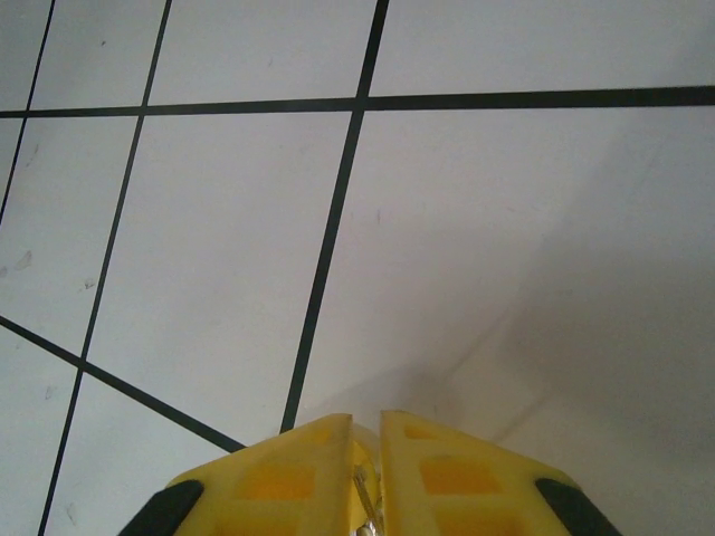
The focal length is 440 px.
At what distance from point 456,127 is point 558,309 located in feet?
0.16

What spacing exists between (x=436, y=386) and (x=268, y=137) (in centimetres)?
8.7

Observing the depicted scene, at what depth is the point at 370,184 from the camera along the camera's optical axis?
0.11 m

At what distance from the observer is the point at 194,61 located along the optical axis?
0.515ft

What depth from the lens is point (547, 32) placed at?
96mm

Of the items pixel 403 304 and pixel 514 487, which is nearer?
pixel 514 487

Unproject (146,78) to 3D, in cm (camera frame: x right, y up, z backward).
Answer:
(-8.2, 7.6, -17.1)

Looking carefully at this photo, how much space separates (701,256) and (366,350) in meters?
0.07

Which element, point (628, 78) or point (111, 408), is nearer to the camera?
point (628, 78)

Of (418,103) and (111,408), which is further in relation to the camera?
(111,408)

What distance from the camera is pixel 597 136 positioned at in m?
0.09

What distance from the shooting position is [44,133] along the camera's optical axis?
0.21 meters

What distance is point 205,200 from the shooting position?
144mm

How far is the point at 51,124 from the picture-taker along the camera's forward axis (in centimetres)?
20.6

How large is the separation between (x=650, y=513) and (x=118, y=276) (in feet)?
0.55

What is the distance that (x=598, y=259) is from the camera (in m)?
0.08

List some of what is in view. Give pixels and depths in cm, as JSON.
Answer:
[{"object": "yellow-headed key", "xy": [364, 489], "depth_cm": 9.7}]

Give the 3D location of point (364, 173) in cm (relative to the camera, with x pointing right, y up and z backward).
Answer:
(0.2, 2.6, -11.4)
